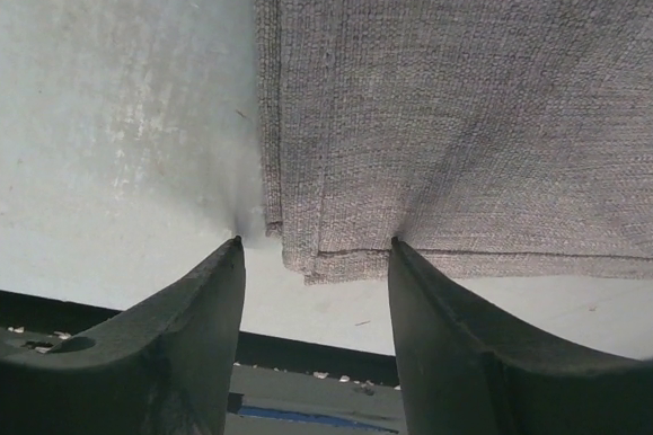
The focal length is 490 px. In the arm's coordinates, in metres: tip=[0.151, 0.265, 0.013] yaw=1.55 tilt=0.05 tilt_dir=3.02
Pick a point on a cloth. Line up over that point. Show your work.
Cloth: at (527, 79)
Going straight down, the gripper lands at: (315, 244)
Gap right in the picture ≈ 0.047 m
Gap up in the picture ≈ 0.060 m
Picture right, in the arm's axes = (cos(yaw), sin(yaw)) = (cos(1.55), sin(1.55)) = (0.021, 1.000)
Picture up, in the arm's axes = (-sin(yaw), cos(yaw)) = (-1.000, 0.021)
Move = gap right × picture right + gap up × picture up = 0.047 × (0.021, 1.000) + 0.060 × (-1.000, 0.021) = (-0.059, 0.048) m
New position = tip + move = (0.151, 0.265) + (-0.059, 0.048) = (0.092, 0.313) m
Length of the move = √((-0.059)² + 0.048²) = 0.076 m
Lined up before moving (within 0.02 m)? 0.076 ≥ 0.02, so no
